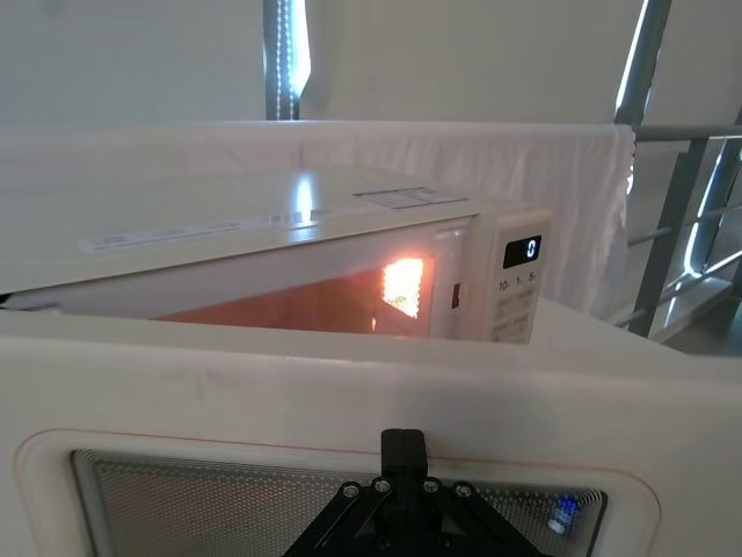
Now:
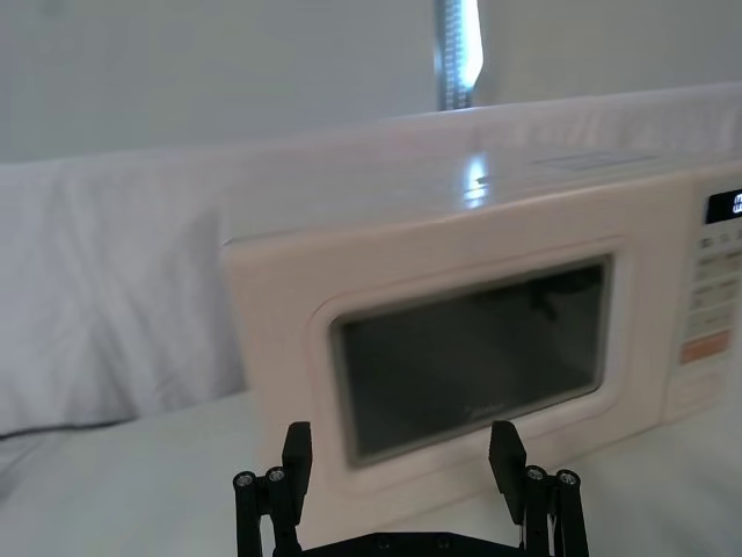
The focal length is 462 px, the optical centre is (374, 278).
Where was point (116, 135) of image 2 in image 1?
out of view
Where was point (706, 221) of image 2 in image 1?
[503, 265]
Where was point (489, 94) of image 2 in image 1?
[317, 103]
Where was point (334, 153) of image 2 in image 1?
[135, 156]
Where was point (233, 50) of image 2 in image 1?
out of view
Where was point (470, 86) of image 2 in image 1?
[297, 93]
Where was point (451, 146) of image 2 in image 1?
[275, 159]
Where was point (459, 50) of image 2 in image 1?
[289, 55]
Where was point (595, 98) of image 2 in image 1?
[416, 124]
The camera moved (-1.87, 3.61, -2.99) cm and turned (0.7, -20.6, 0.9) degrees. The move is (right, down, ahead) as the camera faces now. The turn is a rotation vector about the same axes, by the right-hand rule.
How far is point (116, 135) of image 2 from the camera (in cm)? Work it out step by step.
Match in image 1: out of view, so can't triangulate
Depth by eye ≈ 68.6 cm
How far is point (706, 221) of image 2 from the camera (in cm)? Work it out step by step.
Match in image 1: (503, 265)
Lens distortion: small
Without the rotation = (503, 265) rotated by (-0.7, 20.6, -0.9) degrees = (712, 265)
Disparity in y = 265 − 221 = 44 px
Pixels from centre = 265 − 278 = -13 px
Depth = (focal length × move down − pixels from centre × move ahead) ÷ disparity = (462 × 3.61 − (-13) × (-2.99)) ÷ 44 = (1667.82 − 38.87) ÷ 44 = 1628.95 ÷ 44 = 37.0 cm
